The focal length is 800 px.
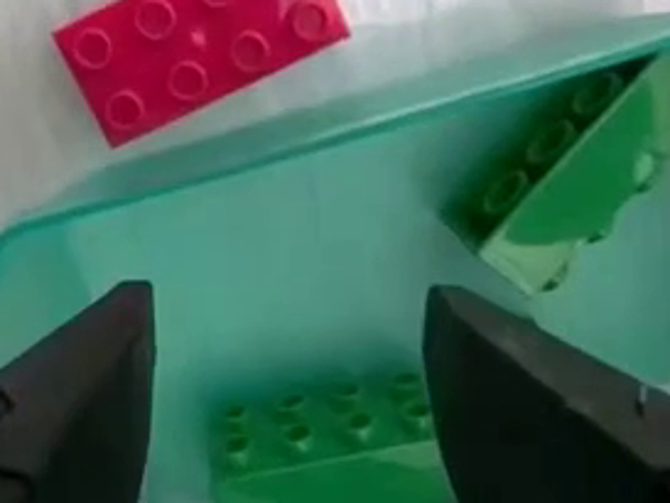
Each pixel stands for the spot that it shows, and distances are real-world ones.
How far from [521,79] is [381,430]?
103 millimetres

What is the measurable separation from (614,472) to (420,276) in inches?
6.31

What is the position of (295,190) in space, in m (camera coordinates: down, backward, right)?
(-0.017, -0.219, -0.011)

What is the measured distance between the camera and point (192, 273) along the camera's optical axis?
223mm

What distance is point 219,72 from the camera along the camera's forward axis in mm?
184

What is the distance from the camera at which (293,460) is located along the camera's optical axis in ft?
0.684

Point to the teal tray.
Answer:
(175,204)

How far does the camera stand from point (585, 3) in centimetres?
21.4

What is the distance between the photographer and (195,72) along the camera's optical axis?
18.3 centimetres

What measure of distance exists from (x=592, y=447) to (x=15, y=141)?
0.175 metres

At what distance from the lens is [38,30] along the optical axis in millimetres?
196

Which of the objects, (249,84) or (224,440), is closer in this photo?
(249,84)

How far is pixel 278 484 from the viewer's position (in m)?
0.208

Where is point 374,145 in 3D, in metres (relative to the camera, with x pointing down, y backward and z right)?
(-0.029, -0.218, 0.010)

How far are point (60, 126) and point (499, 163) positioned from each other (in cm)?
11.9

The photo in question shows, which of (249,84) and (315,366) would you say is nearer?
(249,84)

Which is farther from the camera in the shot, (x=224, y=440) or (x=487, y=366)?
(x=224, y=440)

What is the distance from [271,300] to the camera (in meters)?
0.229
